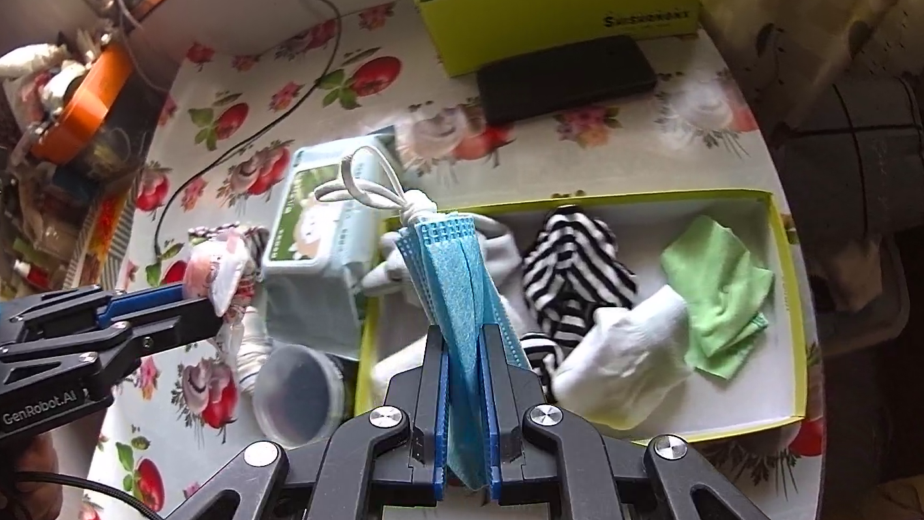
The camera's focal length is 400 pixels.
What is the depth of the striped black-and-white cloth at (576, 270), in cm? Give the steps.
Real size ≈ 6.9 cm
Edge pixels: (527, 306), (616, 242)
Size in the image = √((616 − 527)² + (306 − 242)²) = 110 px
Distance = focal length × real size / size in the image = 400 × 6.9 / 110 = 25.1 cm
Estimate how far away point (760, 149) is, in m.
0.252
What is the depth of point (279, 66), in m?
0.531
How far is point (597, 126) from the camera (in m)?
0.316
